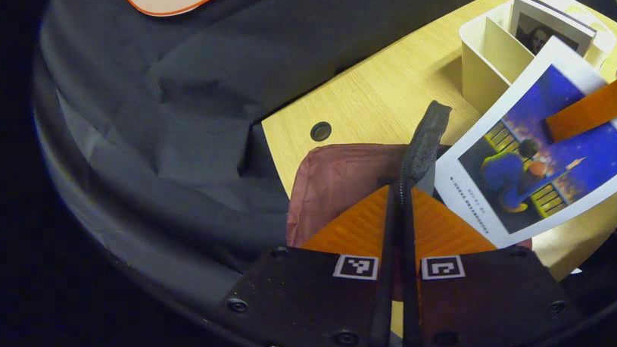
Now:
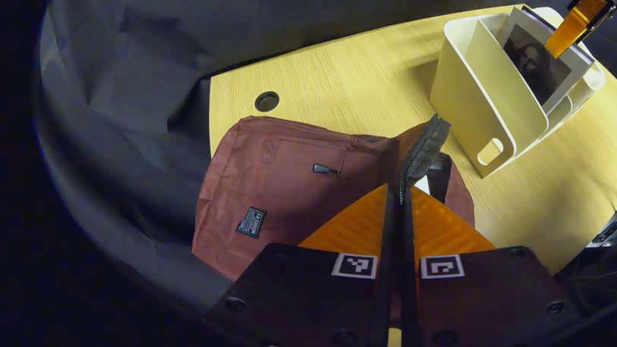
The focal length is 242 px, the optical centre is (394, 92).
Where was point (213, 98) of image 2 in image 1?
[270, 139]
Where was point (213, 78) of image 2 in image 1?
[263, 122]
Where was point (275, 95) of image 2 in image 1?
[326, 124]
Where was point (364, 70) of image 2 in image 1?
[398, 82]
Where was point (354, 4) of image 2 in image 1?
[371, 26]
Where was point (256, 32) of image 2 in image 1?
[291, 71]
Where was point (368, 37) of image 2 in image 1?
[392, 50]
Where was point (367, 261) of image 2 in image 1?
on the gripper
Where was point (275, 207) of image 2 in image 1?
hidden
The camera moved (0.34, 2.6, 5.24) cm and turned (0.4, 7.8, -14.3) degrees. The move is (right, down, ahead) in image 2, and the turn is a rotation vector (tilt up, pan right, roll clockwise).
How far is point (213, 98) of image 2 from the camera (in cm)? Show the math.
Match in image 1: (270, 139)
Lens distortion: too large to triangulate
Estimated depth ≈ 45.1 cm
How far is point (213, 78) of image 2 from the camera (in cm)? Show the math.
Match in image 1: (263, 122)
Lens distortion: too large to triangulate
Estimated depth ≈ 47.9 cm
